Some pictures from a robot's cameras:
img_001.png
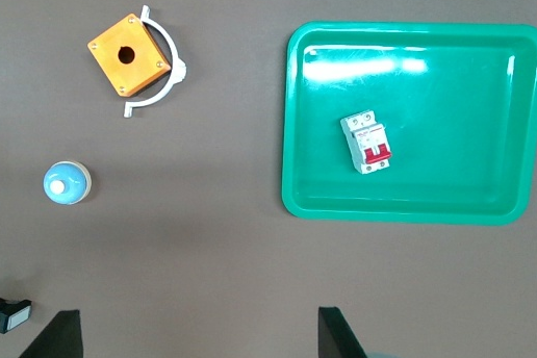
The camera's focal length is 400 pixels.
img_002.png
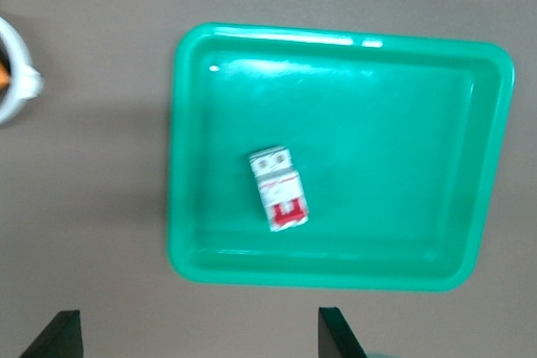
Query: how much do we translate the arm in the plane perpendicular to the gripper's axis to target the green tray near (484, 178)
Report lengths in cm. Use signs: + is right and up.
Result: [27.8, 2.1]
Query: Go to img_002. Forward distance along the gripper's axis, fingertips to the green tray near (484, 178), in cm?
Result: 24.7
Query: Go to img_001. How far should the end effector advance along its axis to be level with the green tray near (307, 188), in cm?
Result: 41.4
